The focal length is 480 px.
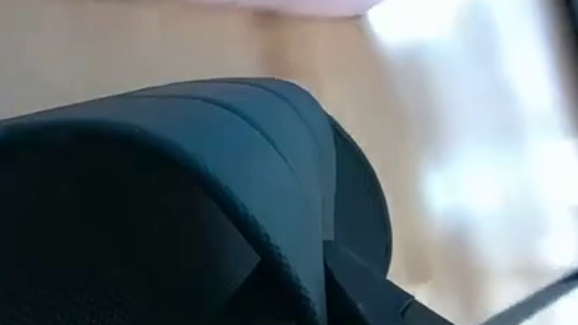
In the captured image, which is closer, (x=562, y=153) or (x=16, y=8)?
(x=16, y=8)

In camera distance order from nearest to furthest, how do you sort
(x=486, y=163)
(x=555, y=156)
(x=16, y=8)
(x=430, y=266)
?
(x=16, y=8)
(x=430, y=266)
(x=486, y=163)
(x=555, y=156)

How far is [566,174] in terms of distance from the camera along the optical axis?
0.393 meters

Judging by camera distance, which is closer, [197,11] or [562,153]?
[197,11]

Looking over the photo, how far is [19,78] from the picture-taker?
16.3 centimetres

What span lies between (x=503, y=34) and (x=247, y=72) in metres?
0.250

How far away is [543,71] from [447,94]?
14.6 centimetres

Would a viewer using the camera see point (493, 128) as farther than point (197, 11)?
Yes

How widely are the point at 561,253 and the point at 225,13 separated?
0.303 m

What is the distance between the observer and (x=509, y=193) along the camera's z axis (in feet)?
1.098

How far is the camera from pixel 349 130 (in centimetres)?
25.5

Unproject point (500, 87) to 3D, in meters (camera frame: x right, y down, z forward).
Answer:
(0.156, -0.055, 0.359)

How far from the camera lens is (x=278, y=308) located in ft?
0.233

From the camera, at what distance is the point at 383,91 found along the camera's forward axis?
10.95 inches

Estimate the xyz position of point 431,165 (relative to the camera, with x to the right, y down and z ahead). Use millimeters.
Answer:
(85, 2, 290)

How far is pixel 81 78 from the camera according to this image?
176mm

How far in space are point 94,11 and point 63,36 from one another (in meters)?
0.017

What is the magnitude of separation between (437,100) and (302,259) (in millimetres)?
252

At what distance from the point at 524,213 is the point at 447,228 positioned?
3.55 inches

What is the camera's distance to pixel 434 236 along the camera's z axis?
0.911 ft

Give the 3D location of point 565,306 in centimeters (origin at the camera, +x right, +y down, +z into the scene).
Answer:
(20.1, 10.5, 34.8)

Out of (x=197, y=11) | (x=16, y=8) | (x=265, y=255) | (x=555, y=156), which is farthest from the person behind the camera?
(x=555, y=156)

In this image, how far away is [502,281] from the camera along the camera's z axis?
307mm
